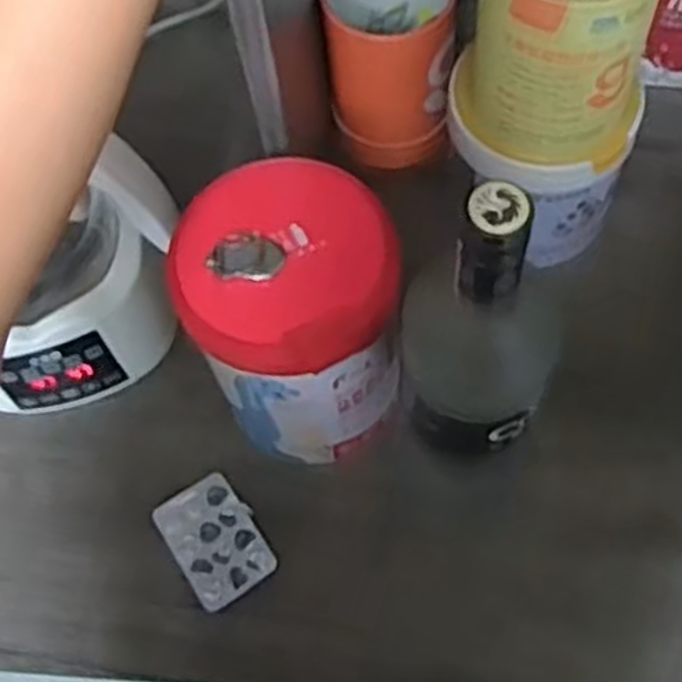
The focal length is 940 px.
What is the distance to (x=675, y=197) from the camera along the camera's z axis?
76.4 cm

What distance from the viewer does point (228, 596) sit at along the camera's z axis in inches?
24.81

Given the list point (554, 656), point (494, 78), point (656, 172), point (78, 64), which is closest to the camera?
point (78, 64)

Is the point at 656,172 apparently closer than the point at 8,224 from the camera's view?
No

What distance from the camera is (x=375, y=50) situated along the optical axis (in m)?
0.669

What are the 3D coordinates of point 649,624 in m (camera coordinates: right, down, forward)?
(0.203, 0.186, 0.614)

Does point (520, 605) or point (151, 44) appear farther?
point (151, 44)

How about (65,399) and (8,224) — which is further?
(65,399)

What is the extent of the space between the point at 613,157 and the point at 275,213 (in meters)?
0.245

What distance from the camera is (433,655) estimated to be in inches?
25.06

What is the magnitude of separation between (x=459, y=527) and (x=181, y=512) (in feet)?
0.637

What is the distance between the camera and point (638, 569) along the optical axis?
0.625 metres

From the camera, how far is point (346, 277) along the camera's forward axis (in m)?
0.505

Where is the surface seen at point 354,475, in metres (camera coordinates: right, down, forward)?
(0.010, 0.094, 0.658)

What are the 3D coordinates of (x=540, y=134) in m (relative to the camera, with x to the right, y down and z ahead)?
(0.124, -0.128, 0.578)

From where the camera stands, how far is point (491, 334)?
17.63 inches

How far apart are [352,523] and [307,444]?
70 millimetres

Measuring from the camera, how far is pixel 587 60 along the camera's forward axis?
0.520m

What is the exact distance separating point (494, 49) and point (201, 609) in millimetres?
403

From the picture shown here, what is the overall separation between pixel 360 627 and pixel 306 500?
0.093 m

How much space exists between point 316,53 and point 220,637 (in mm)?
418

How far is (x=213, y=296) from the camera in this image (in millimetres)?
509

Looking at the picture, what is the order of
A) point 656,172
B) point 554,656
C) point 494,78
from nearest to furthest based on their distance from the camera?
point 494,78 < point 554,656 < point 656,172
